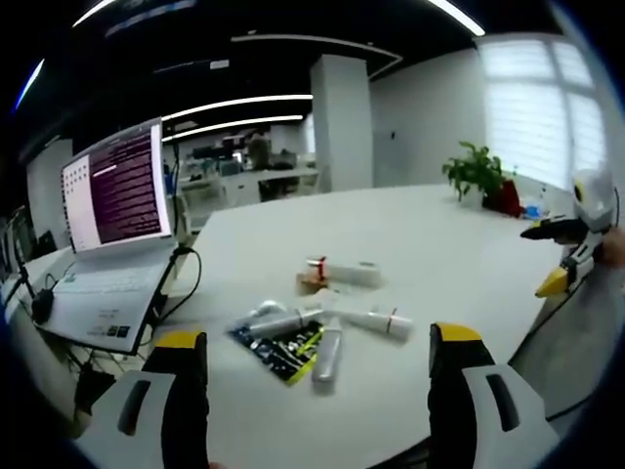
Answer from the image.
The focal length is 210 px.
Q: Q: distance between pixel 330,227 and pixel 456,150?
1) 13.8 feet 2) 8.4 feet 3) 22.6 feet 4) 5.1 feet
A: 2)
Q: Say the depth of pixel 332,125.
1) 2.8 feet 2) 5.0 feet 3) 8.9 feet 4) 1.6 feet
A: 3)
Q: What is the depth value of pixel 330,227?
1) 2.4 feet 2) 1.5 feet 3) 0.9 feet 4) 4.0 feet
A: 1)
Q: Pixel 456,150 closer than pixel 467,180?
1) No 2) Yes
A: 1)
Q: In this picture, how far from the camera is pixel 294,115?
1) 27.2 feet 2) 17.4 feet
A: 2)
